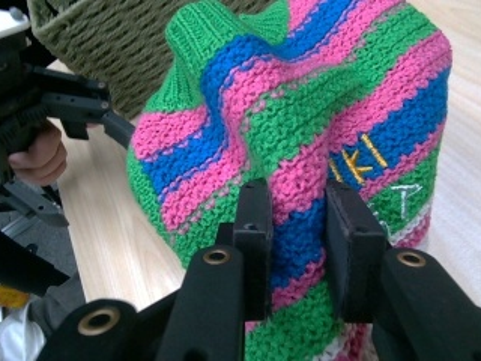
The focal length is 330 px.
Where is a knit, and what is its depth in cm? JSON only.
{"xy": [299, 101], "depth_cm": 8.9}
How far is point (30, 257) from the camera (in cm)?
51.8
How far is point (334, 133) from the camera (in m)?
0.110
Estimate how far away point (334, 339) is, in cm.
9.1
